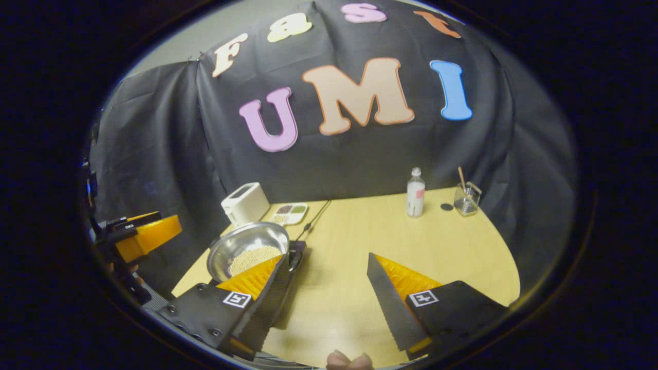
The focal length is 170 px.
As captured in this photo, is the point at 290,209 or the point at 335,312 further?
the point at 290,209

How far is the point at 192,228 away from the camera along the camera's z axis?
658mm

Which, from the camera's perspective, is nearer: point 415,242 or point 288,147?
point 415,242

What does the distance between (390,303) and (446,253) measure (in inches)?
17.31

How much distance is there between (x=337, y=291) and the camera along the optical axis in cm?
34.4

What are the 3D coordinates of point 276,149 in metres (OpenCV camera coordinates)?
(-0.242, -0.202, 0.694)

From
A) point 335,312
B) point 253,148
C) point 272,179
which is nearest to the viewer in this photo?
point 335,312

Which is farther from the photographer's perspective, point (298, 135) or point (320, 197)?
point (320, 197)

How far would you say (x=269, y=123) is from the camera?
0.629 metres

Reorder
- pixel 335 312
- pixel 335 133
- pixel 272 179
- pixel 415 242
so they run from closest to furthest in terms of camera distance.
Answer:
pixel 335 312 < pixel 415 242 < pixel 335 133 < pixel 272 179

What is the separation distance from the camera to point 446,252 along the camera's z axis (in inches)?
14.37

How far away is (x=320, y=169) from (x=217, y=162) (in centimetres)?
62.5

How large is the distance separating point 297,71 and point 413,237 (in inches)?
32.04

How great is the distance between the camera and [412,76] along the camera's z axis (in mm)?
419

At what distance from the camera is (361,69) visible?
0.450 m

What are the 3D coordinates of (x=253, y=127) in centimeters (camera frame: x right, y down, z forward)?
(-35.1, -31.6, 64.7)

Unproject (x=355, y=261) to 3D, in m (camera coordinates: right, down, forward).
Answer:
(0.074, 0.244, 0.438)

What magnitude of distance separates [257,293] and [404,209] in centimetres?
64.1

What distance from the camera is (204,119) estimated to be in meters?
0.644

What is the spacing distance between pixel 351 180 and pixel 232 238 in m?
0.547

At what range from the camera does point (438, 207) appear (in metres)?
0.561

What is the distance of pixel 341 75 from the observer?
478mm

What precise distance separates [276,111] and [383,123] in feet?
1.438
